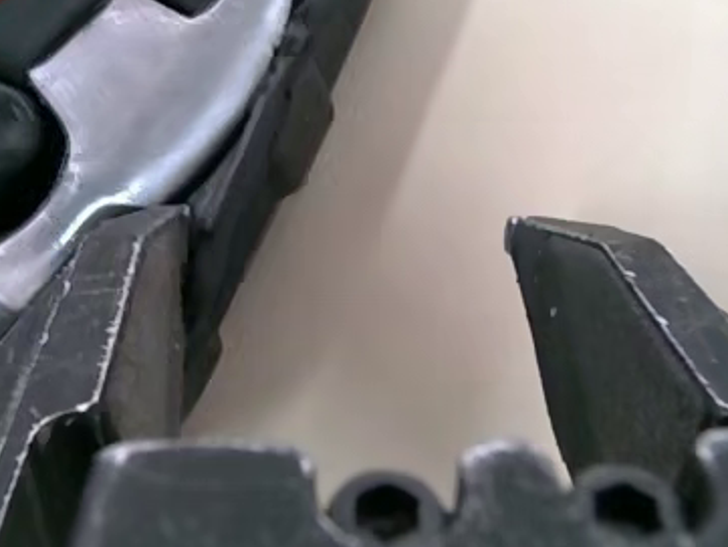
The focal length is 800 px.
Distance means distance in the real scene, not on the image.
Distance of the spot at pixel (533,116) relative to the spot at pixel (726,202)? Round it.
Answer:
~3cm.
For this image, is the spot at pixel (47,301) less than 13cm away from the camera? (Y/N)
Answer:
Y.
Compute the depth of the spot at pixel (142,285) in camera coordinates. Round it.
Answer:
~8cm.
Need depth of the spot at pixel (374,186) from the camera. Round it.
Answer:
~13cm.
